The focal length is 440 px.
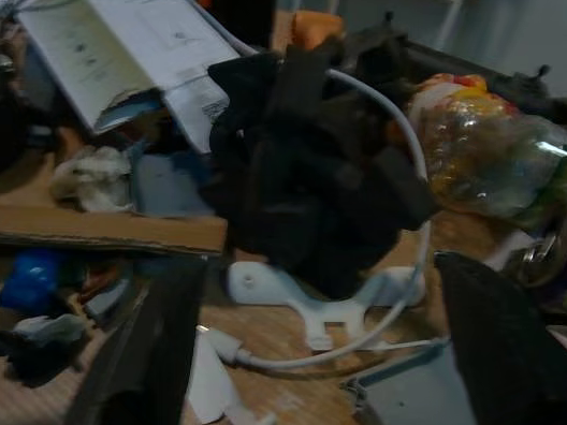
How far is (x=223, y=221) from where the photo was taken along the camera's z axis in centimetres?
24.0

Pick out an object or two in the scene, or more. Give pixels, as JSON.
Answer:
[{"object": "crushed clear bottle", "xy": [493, 162]}, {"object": "white cable", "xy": [424, 245]}, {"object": "black crumpled cloth", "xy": [309, 167]}]

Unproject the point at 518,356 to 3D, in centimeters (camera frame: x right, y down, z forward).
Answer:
(3.9, 2.4, 7.1)

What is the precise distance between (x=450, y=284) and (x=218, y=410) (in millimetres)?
133

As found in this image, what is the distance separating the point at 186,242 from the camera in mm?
224

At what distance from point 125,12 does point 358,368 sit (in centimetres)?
25.7

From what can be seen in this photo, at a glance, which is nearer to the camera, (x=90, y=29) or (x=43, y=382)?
(x=43, y=382)

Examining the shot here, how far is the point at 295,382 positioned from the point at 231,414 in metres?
0.035

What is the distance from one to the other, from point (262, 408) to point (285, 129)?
0.420 feet

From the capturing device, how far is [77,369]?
0.194 metres

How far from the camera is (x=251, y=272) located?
0.243 meters

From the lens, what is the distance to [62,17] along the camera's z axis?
0.906 ft

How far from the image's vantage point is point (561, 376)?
0.219 feet

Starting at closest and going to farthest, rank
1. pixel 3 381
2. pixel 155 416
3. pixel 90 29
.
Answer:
pixel 155 416
pixel 3 381
pixel 90 29

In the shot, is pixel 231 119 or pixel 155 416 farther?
pixel 231 119

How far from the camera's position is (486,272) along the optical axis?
90 millimetres

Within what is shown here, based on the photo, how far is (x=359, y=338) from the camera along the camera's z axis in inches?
8.92

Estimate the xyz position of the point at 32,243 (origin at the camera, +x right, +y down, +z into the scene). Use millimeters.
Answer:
(-122, 15, 213)
